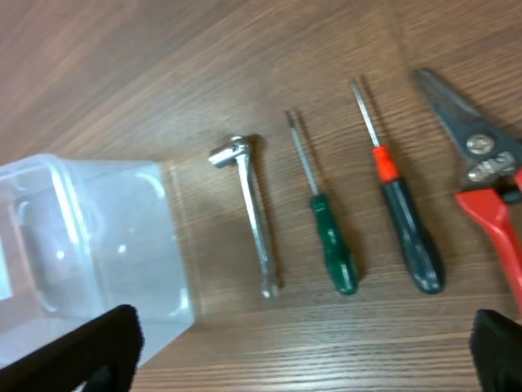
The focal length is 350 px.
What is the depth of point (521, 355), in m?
0.073
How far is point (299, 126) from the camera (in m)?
0.261
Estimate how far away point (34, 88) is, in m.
0.398
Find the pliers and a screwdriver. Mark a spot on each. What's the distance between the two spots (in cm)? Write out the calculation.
Pliers: at (510, 175), depth ≈ 19.7 cm
Screwdriver: at (421, 252), depth ≈ 21.6 cm
Offset across the image ≈ 6.4 cm
Depth offset = 21.6 - 19.7 = 1.9 cm
Total distance = √(offset across the image² + depth offset²) = √(6.4² + 1.9²) = 6.7 cm
